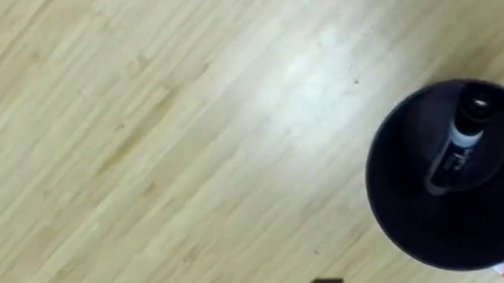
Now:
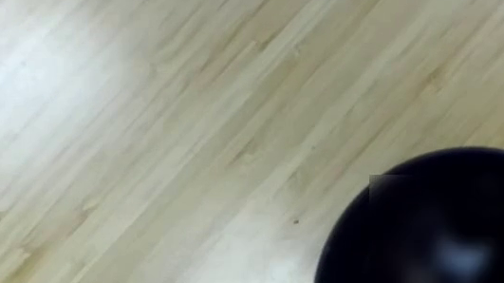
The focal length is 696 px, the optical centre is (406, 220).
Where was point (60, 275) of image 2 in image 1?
[190, 108]
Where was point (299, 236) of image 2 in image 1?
[358, 93]
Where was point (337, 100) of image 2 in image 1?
out of view
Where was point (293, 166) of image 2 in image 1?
[356, 40]
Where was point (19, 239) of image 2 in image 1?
[161, 80]
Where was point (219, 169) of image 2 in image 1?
[302, 38]
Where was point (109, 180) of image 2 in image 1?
[223, 41]
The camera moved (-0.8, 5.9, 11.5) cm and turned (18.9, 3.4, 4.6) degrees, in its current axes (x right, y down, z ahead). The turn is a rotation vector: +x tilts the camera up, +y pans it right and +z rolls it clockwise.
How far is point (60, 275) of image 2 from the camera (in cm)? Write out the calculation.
In image 1: (190, 108)
Lens distortion: small
Without the rotation = (190, 108) rotated by (-18.9, -3.4, -4.6) degrees = (143, 360)
Shift in y = 360 - 275 = 85 px
Pixels from centre = 360 - 220 = 140 px
Depth = (focal length × move down - pixels from centre × move ahead) / shift = (696 × 5.9 - 140 × 11.5) / 85 = (4106.4 - 1610) / 85 = 2496.4 / 85 = 29.4 cm
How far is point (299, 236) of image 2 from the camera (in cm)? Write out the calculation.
In image 1: (358, 93)
Lens distortion: small
Without the rotation = (358, 93) rotated by (-18.9, -3.4, -4.6) degrees = (315, 330)
Shift in y = 330 - 236 = 94 px
Pixels from centre = 330 - 220 = 110 px
Depth = (focal length × move down - pixels from centre × move ahead) / shift = (696 × 5.9 - 110 × 11.5) / 94 = (4106.4 - 1265) / 94 = 2841.4 / 94 = 30.2 cm
